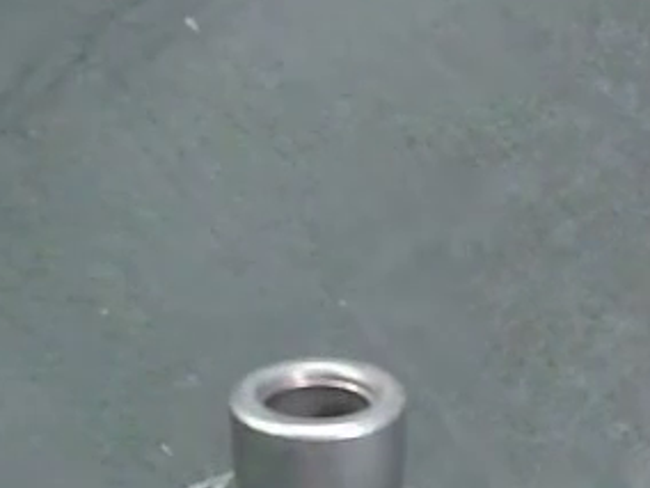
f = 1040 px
> Can you tell if the surface at column 413, row 445 is more than 10 centimetres away from the camera? Answer yes or no.
Yes
> Can you tell if the surface at column 42, row 172 is more than 10 centimetres away from the camera? Answer yes or no.
Yes
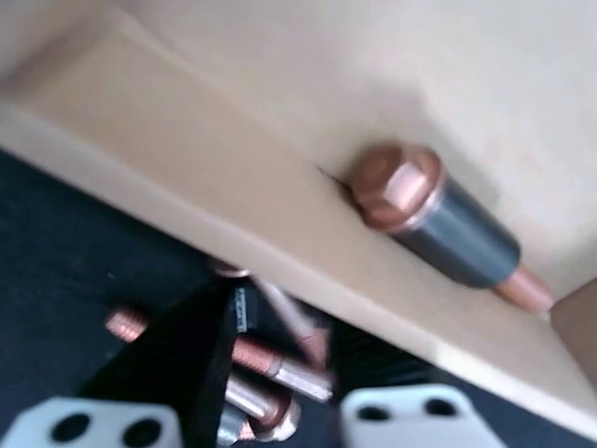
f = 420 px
> Can you tell if the surface at column 403, row 407 is more than 10 centimetres away from the camera? Answer yes or no.
No
> Can you tell if the surface at column 18, row 164 is more than 5 centimetres away from the camera? Answer yes or no.
Yes
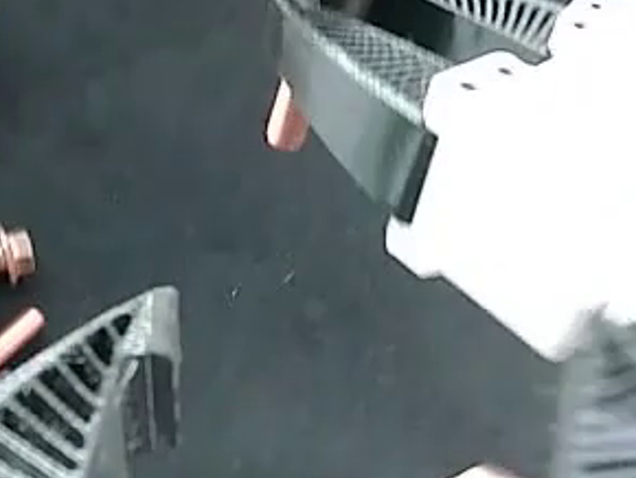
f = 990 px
> Can you tell if the surface at column 104, row 47 is more than 70 centimetres away from the camera? Answer yes or no.
No
> Can you tell if the surface at column 66, row 191 is more than 79 centimetres away from the camera? Answer yes or no.
No
